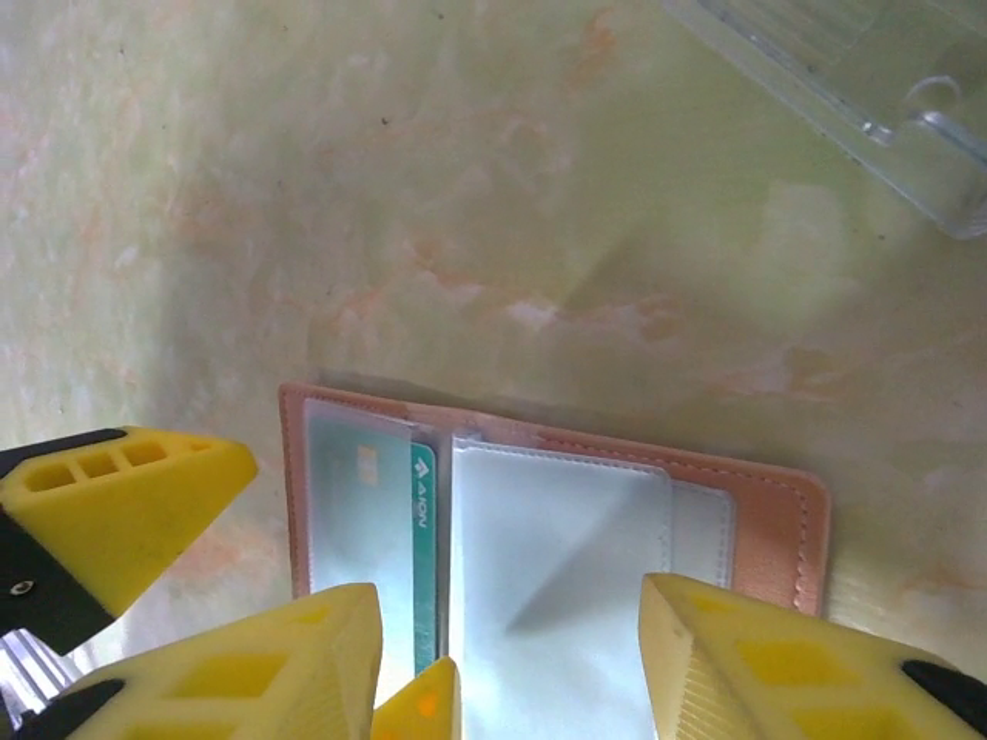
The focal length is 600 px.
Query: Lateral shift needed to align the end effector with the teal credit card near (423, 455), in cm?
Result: I'd say 2.1 centimetres left.
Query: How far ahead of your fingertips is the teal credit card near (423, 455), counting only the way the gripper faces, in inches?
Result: 2.5 inches from the fingertips.
